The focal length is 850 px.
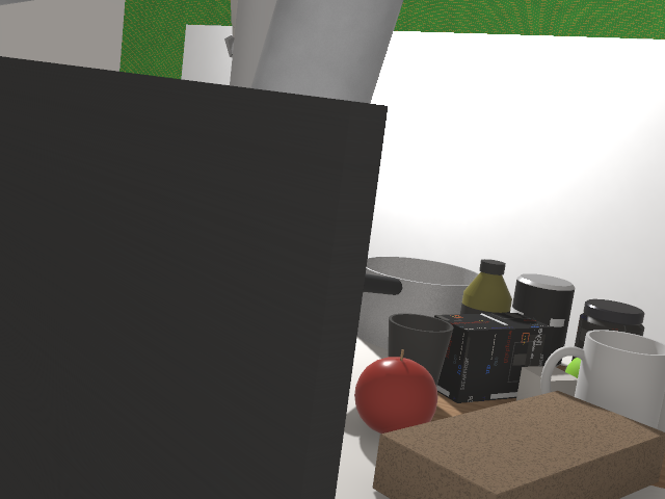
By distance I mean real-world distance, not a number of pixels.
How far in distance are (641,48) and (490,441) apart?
94.6 cm

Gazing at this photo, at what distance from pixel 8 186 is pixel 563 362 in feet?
2.602

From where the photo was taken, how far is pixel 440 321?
3.059ft

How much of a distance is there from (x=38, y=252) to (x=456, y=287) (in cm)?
62.3

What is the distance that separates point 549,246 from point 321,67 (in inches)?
44.05

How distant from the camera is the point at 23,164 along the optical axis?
23.51 inches

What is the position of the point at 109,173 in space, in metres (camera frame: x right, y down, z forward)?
(-0.130, -0.045, 0.495)

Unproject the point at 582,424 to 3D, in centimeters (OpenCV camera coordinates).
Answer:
(22.6, 15.8, 78.0)

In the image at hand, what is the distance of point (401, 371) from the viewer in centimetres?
80.1

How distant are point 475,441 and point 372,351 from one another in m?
0.390

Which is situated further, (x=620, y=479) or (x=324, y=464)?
(x=620, y=479)

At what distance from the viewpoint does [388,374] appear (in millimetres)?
799

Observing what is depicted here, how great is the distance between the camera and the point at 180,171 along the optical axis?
43.4 cm

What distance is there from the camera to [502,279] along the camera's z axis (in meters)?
1.040

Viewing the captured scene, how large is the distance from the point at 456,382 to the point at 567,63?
0.813 metres

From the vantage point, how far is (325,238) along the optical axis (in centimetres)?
34.8

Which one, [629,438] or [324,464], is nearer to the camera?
[324,464]

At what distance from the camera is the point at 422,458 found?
66.3cm

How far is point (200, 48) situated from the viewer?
245.5cm

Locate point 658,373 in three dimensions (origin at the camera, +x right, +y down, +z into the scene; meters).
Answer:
(0.314, 0.120, 0.834)
